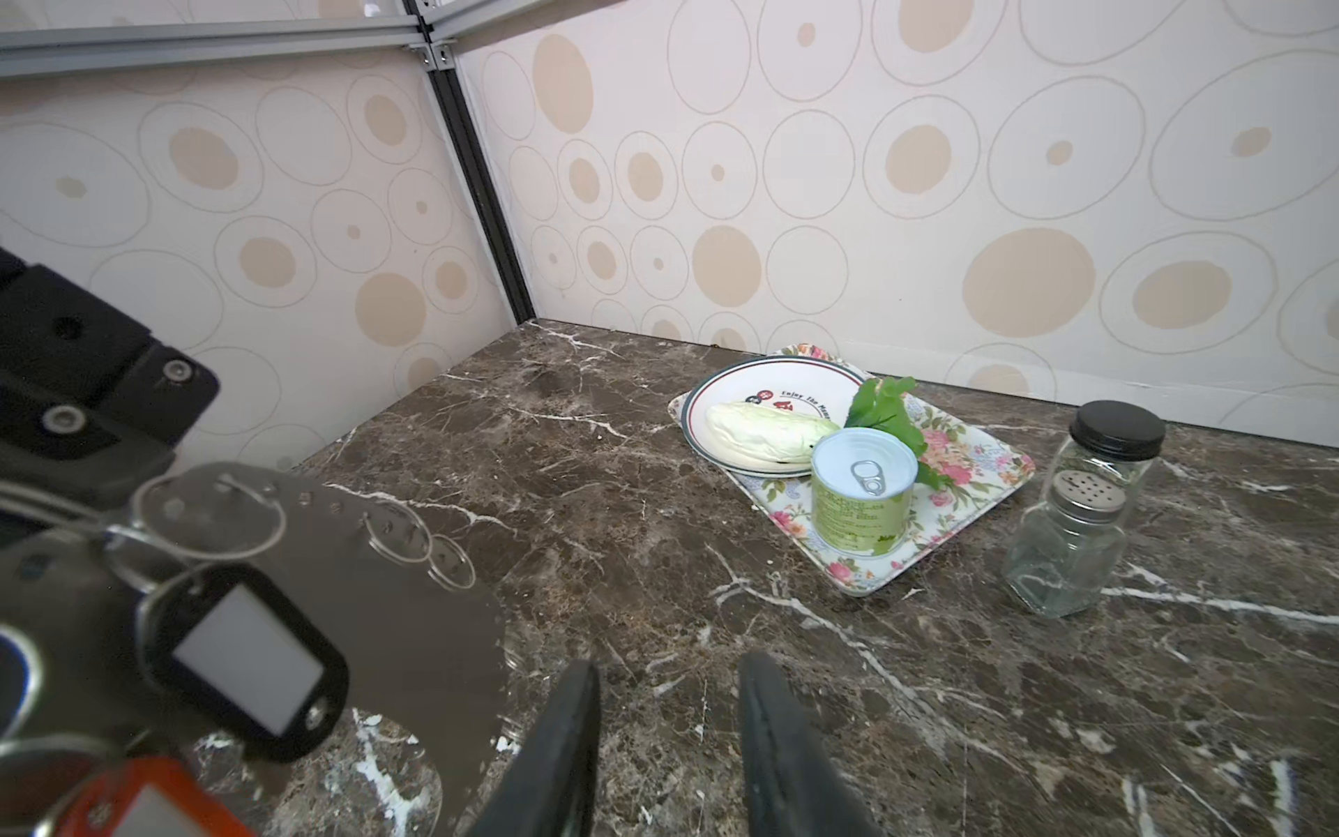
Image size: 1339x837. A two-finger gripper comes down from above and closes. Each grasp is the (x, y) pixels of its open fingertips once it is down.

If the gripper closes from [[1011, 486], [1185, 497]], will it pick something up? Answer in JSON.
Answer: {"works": true}

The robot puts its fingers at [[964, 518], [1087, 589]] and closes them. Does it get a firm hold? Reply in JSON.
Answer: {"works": false, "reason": "misses"}

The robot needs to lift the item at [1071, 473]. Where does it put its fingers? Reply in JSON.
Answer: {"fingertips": [[1036, 464], [1153, 505]]}

